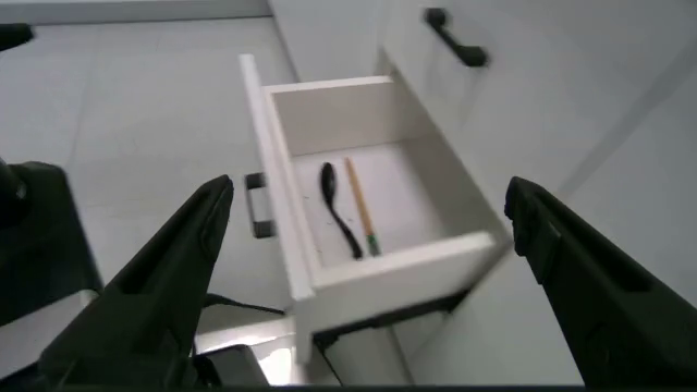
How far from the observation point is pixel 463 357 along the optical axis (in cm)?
44.5

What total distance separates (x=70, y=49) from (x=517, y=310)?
5.930ft

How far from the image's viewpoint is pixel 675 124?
19.1cm

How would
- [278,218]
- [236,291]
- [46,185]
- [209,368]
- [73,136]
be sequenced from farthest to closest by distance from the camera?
[73,136]
[236,291]
[209,368]
[46,185]
[278,218]

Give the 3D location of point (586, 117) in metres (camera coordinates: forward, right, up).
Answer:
(0.242, 0.167, 0.055)

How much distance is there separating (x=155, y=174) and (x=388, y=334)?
790 millimetres

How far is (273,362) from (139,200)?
68.1cm

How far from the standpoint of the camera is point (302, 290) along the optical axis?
307 millimetres

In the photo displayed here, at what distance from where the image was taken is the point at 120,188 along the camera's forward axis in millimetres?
1001

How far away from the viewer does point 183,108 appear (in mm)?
1198

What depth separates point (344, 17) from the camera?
69.6 centimetres

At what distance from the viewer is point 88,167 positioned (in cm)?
104.6

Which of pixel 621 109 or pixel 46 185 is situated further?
pixel 46 185

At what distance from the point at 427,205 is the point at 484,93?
255 millimetres

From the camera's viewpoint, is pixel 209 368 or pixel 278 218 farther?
pixel 209 368

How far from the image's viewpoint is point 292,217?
13.89 inches

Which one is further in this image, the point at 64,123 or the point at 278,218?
the point at 64,123

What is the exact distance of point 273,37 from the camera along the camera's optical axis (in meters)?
1.467

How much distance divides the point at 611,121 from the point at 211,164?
1.003 m

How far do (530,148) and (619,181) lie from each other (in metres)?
0.077

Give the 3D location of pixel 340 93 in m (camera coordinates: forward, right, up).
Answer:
(0.540, -0.007, 0.158)

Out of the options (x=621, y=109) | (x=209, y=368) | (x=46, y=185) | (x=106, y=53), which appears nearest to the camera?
(x=621, y=109)

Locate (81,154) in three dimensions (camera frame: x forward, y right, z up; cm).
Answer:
(107.8, -80.7, 13.0)
